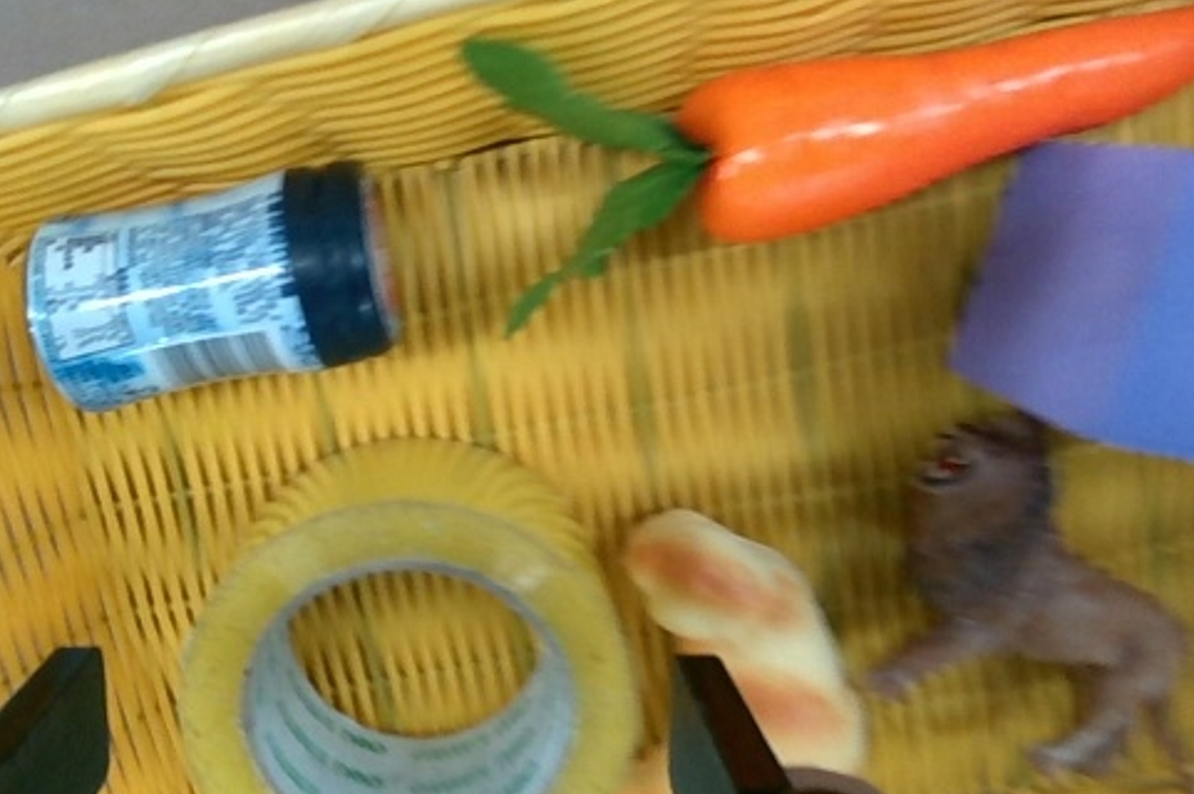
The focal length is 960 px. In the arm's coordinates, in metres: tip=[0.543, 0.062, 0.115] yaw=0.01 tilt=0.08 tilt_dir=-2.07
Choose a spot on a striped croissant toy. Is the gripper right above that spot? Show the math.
Striped croissant toy: at (745, 651)
Going straight down, the gripper lands at: (421, 533)
Gap right in the picture ≈ 0.082 m
Gap up in the picture ≈ -0.041 m
Picture right, in the arm's axes = (cos(yaw), sin(yaw)) = (cos(0.01), sin(0.01)) = (1.000, 0.010)
Picture up, in the arm's axes = (-sin(yaw), cos(yaw)) = (-0.010, 1.000)
Move = gap right × picture right + gap up × picture up = 0.082 × (1.000, 0.010) + (-0.041) × (-0.010, 1.000) = (0.082, -0.040) m
New position = tip + move = (0.543, 0.062) + (0.082, -0.040) = (0.625, 0.022) m
Length of the move = √(0.082² + (-0.040)²) = 0.091 m
Lined up (within 0.02 m)? 0.091 ≥ 0.02, so no
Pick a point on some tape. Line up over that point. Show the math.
Tape: at (413, 700)
Going straight down, the gripper lands at: (421, 533)
Gap right in the picture ≈ -0.008 m
Gap up in the picture ≈ -0.077 m
Picture right, in the arm's axes = (cos(yaw), sin(yaw)) = (cos(0.01), sin(0.01)) = (1.000, 0.010)
Picture up, in the arm's axes = (-sin(yaw), cos(yaw)) = (-0.010, 1.000)
Move = gap right × picture right + gap up × picture up = -0.008 × (1.000, 0.010) + (-0.077) × (-0.010, 1.000) = (-0.007, -0.077) m
New position = tip + move = (0.543, 0.062) + (-0.007, -0.077) = (0.536, -0.015) m
Length of the move = √((-0.007)² + (-0.077)²) = 0.077 m
Lined up to begin with (within 0.02 m)? 0.077 ≥ 0.02, so no
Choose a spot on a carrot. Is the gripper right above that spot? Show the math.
Carrot: at (939, 112)
Going straight down, the gripper lands at: (421, 533)
Gap right in the picture ≈ 0.120 m
Gap up in the picture ≈ 0.095 m
Picture right, in the arm's axes = (cos(yaw), sin(yaw)) = (cos(0.01), sin(0.01)) = (1.000, 0.010)
Picture up, in the arm's axes = (-sin(yaw), cos(yaw)) = (-0.010, 1.000)
Move = gap right × picture right + gap up × picture up = 0.120 × (1.000, 0.010) + 0.095 × (-0.010, 1.000) = (0.119, 0.096) m
New position = tip + move = (0.543, 0.062) + (0.119, 0.096) = (0.662, 0.158) m
Length of the move = √(0.119² + 0.096²) = 0.153 m
Lined up (within 0.02 m)? 0.153 ≥ 0.02, so no
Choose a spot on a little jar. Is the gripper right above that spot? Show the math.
Little jar: at (212, 286)
Going straight down, the gripper lands at: (421, 533)
Gap right in the picture ≈ -0.045 m
Gap up in the picture ≈ 0.058 m
Picture right, in the arm's axes = (cos(yaw), sin(yaw)) = (cos(0.01), sin(0.01)) = (1.000, 0.010)
Picture up, in the arm's axes = (-sin(yaw), cos(yaw)) = (-0.010, 1.000)
Move = gap right × picture right + gap up × picture up = -0.045 × (1.000, 0.010) + 0.058 × (-0.010, 1.000) = (-0.046, 0.058) m
New position = tip + move = (0.543, 0.062) + (-0.046, 0.058) = (0.497, 0.120) m
Length of the move = √((-0.046)² + 0.058²) = 0.074 m
Lined up (within 0.02 m)? 0.074 ≥ 0.02, so no
